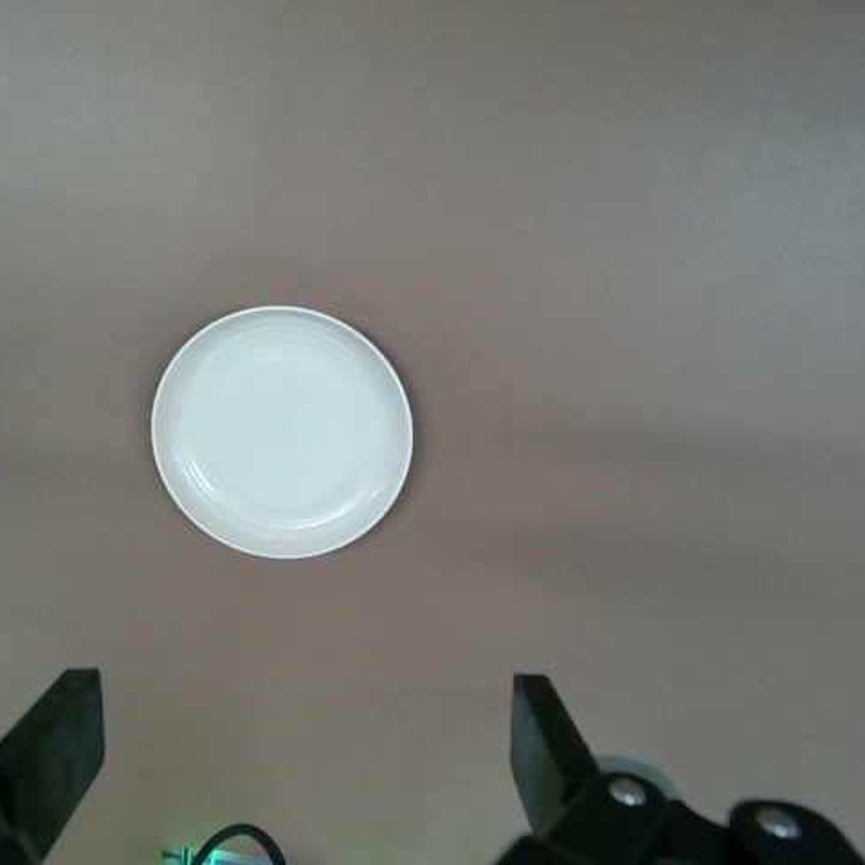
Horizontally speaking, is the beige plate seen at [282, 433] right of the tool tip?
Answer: No.
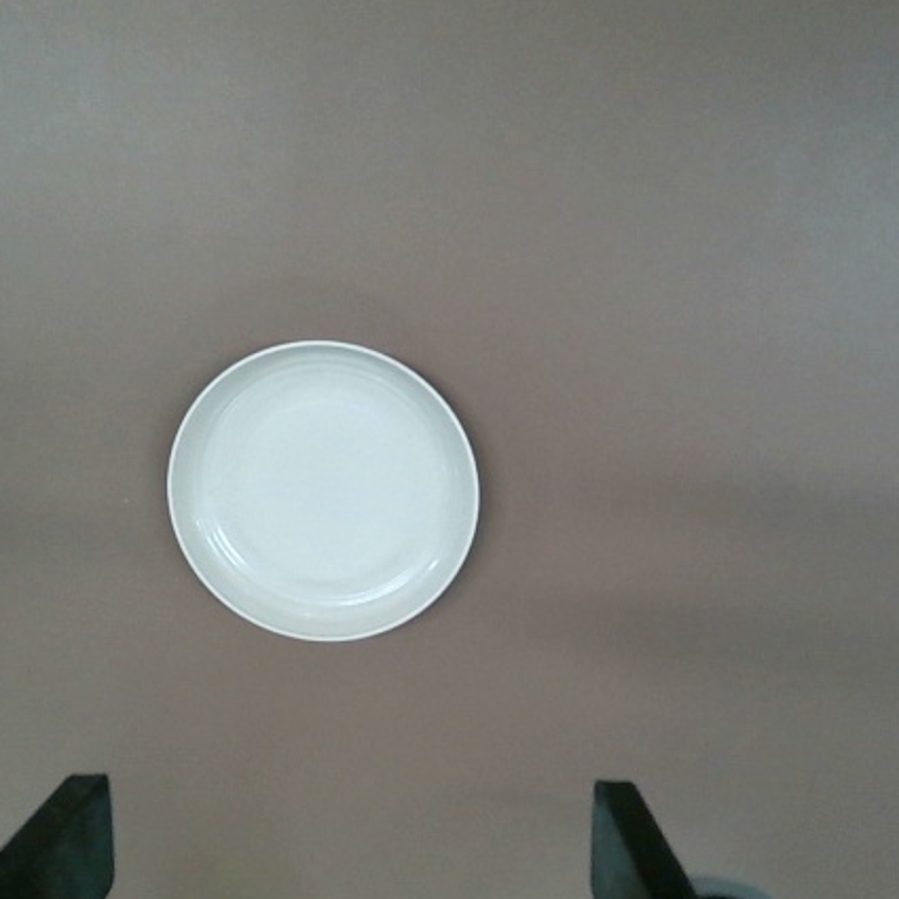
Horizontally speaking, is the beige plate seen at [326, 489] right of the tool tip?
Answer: No.
